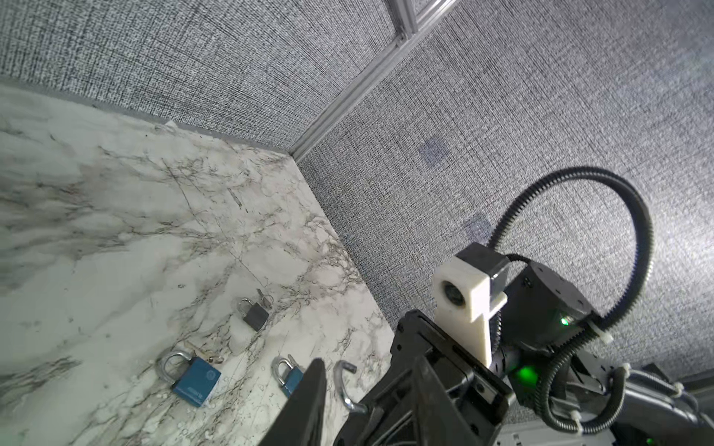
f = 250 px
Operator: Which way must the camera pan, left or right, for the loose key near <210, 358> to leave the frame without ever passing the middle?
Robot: right
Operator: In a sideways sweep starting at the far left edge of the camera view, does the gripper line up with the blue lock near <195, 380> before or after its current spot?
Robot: before
